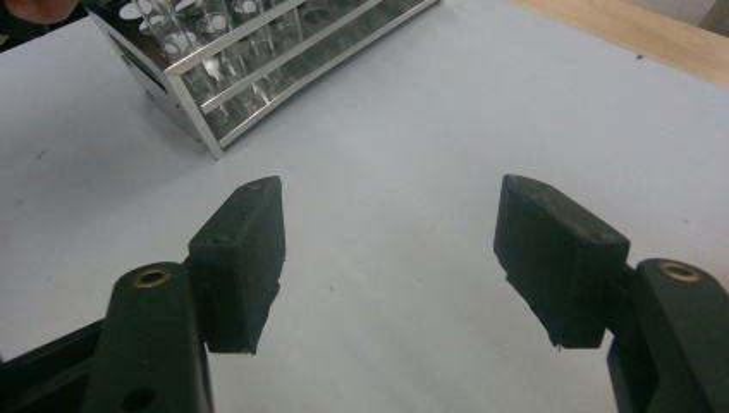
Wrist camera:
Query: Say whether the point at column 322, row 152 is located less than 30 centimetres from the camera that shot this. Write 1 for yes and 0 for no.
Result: 1
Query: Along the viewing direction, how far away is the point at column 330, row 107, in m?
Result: It's roughly 0.270 metres from the lens.
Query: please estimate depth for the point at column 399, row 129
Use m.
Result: 0.254 metres, roughly.
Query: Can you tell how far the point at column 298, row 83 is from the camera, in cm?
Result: Approximately 26.4 centimetres.
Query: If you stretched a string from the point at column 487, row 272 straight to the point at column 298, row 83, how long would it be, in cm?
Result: approx 17.9 centimetres
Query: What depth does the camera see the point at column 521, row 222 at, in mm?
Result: Roughly 90 millimetres from the viewpoint.
